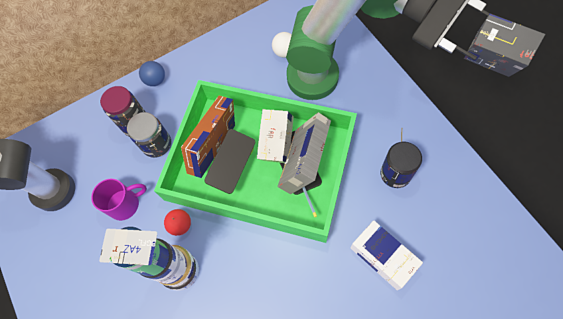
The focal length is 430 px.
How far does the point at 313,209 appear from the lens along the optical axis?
96.1 centimetres

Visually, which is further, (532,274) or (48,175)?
(48,175)

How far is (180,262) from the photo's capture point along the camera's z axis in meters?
0.855

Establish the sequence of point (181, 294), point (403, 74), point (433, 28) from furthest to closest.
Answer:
point (403, 74) → point (181, 294) → point (433, 28)

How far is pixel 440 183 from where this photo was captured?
1.009 meters

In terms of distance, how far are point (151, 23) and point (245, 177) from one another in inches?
22.40

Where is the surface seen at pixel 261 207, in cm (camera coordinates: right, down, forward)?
(-4.6, 11.3, 101.1)

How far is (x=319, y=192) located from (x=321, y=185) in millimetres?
17

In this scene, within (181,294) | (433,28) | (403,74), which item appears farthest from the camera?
(403,74)

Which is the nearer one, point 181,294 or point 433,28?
point 433,28

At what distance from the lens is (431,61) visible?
2126mm

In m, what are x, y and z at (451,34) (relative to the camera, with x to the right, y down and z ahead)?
(0.865, -0.636, 2.179)

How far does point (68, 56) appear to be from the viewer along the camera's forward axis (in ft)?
3.908

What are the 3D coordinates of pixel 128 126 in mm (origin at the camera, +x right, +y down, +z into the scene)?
(-355, -76, 996)

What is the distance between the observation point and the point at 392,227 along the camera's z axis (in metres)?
0.977

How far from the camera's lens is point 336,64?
1.112m

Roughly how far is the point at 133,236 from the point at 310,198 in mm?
444

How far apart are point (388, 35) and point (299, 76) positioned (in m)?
1.286

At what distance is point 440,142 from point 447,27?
0.934 ft

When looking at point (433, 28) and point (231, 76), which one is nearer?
point (433, 28)

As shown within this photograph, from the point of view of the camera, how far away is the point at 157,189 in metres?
0.967

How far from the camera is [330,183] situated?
1023mm

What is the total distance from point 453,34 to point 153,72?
1662 mm
